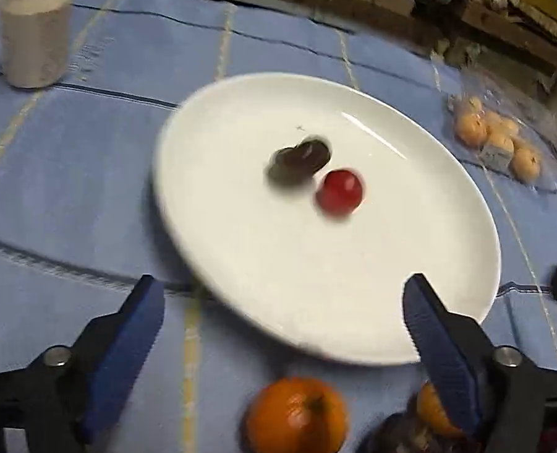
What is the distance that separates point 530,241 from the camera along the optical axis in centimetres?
34.5

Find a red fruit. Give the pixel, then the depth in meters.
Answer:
[339, 191], 0.258 meters

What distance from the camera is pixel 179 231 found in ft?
0.621

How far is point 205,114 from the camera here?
267 millimetres

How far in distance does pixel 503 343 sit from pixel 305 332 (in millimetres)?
173

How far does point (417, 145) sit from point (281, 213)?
0.519 ft

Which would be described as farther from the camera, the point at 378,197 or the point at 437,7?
the point at 437,7

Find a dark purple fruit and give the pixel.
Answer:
(298, 159)

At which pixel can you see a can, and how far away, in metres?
(34, 31), 0.220 metres

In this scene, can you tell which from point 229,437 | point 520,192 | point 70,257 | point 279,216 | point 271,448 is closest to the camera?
point 271,448

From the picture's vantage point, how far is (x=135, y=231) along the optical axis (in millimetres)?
222

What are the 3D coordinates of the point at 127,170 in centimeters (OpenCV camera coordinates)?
(-10.5, -3.7, 24.8)

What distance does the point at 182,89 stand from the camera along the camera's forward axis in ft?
1.049

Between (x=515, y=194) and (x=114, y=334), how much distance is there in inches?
17.71

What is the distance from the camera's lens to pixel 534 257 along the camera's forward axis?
1.080 ft

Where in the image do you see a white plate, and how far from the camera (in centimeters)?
[365, 284], 24.5 centimeters

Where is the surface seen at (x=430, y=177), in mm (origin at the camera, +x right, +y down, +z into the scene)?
(137, -42, 321)

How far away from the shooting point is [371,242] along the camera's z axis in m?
0.269

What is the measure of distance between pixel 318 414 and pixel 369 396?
0.211 feet

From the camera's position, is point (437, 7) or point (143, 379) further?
point (437, 7)

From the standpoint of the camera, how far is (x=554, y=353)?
26.0 centimetres
